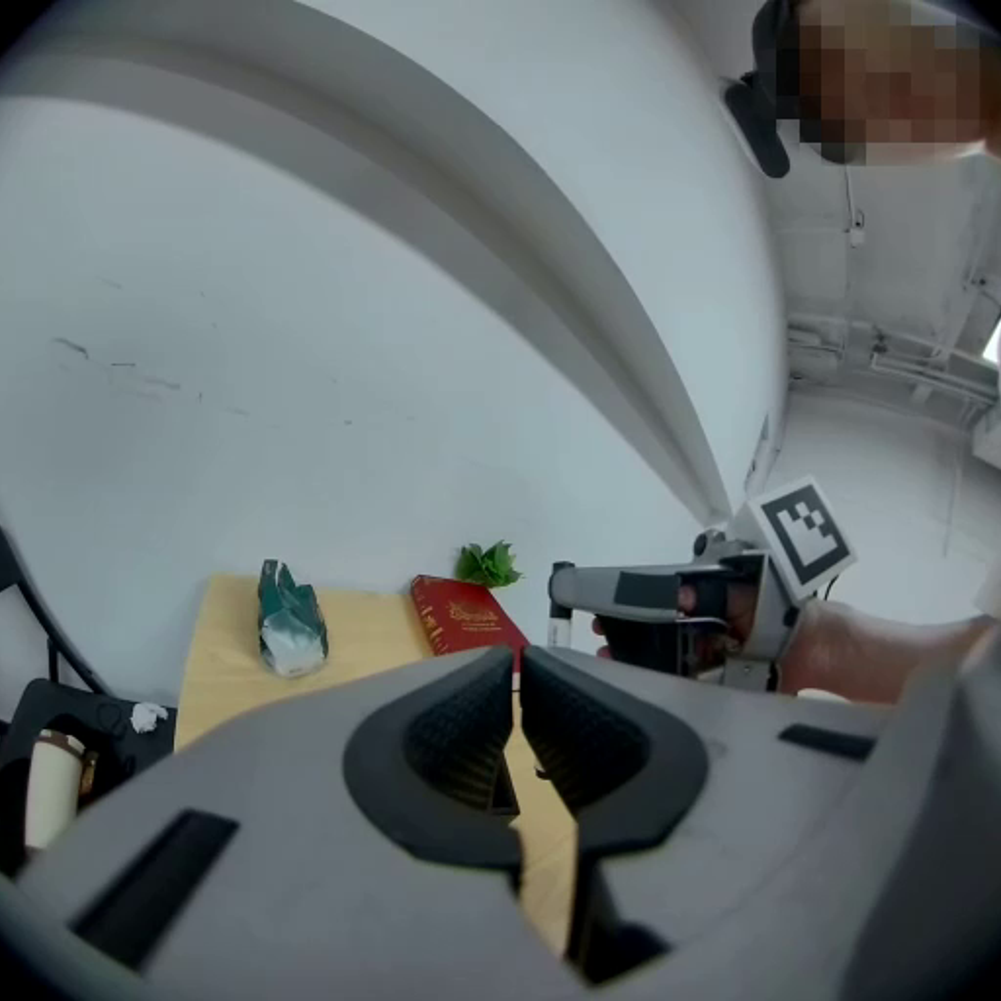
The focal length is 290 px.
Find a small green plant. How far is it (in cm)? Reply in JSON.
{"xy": [487, 567], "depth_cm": 67.3}
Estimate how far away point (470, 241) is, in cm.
42.6
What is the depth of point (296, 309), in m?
0.322
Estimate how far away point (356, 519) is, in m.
0.487
